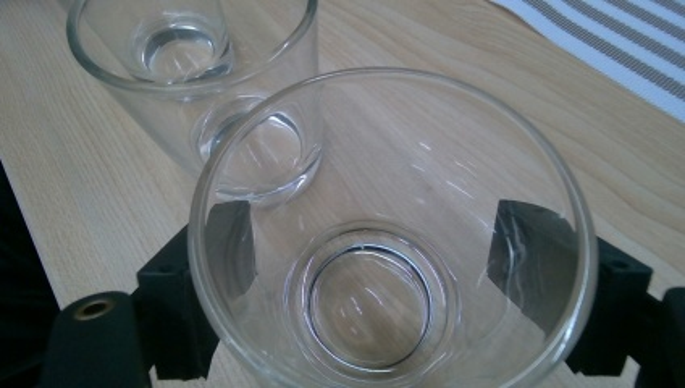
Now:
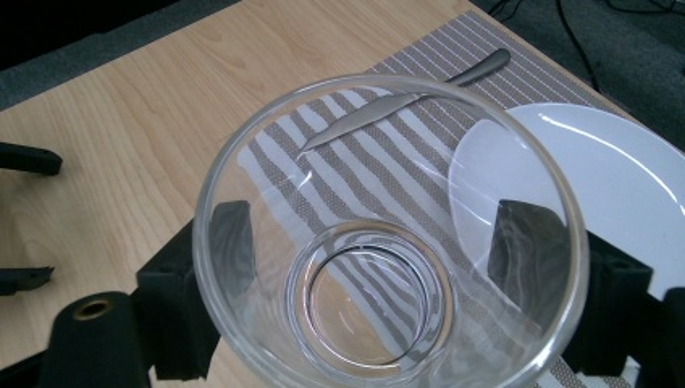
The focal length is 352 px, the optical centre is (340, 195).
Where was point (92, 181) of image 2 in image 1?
out of view
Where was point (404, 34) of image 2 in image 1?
out of view
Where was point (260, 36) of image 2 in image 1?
out of view
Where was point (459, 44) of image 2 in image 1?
out of view
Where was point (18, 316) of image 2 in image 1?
out of view
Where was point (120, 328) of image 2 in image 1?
on the gripper
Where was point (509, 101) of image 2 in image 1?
out of view
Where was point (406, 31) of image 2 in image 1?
out of view
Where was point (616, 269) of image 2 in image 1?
on the gripper
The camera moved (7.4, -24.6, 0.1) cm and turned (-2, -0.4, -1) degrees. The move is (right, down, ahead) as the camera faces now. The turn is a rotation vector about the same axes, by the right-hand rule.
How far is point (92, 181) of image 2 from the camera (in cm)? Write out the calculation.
In image 1: out of view, so can't triangulate
Estimated depth ≈ 28.8 cm
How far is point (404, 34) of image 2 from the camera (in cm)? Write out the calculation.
In image 1: out of view, so can't triangulate
Estimated depth ≈ 35.9 cm
